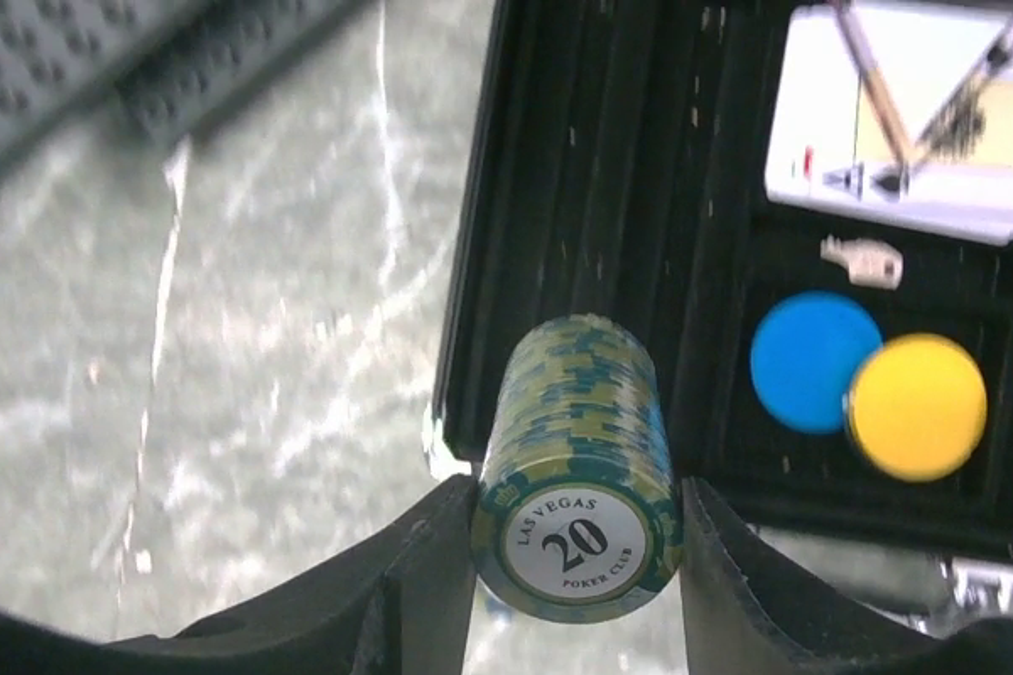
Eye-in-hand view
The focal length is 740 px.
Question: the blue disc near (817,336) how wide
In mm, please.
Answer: Edge to edge, the blue disc near (817,336) spans 39 millimeters.

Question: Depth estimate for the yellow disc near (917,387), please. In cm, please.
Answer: From the viewpoint of this photo, the yellow disc near (917,387) is 26.2 centimeters away.

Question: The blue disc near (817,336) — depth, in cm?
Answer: The camera is separated from the blue disc near (817,336) by 27.2 centimeters.

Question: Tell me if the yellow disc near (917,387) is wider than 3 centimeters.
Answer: Yes

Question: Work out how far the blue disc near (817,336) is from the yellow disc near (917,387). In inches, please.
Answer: As the crow flies, the blue disc near (817,336) to the yellow disc near (917,387) is 1.5 inches.

